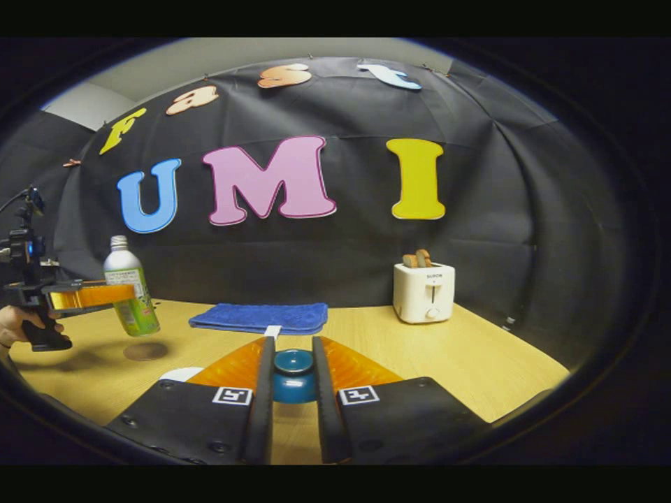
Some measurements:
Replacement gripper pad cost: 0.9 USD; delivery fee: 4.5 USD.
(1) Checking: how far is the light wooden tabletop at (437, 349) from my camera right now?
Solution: approx. 0.282 m
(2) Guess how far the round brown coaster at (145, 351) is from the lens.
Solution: approx. 0.225 m
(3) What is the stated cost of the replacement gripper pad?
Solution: The stated cost of the replacement gripper pad is 0.9 USD.
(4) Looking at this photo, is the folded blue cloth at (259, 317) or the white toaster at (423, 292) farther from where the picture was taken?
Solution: the folded blue cloth
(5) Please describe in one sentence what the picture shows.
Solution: The picture shows a wide-angle view from a gripper with orange fingers holding a blue round object over a wooden table, with another gripper holding a bottle on the left, a folded blue cloth and a white toaster on the table, and colourful letters on a black backdrop.
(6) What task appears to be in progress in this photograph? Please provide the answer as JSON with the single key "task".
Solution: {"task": "using hand-held grippers to grasp and move objects on a table, including a bottle and a blue round object"}
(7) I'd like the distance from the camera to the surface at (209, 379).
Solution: approx. 0.065 m
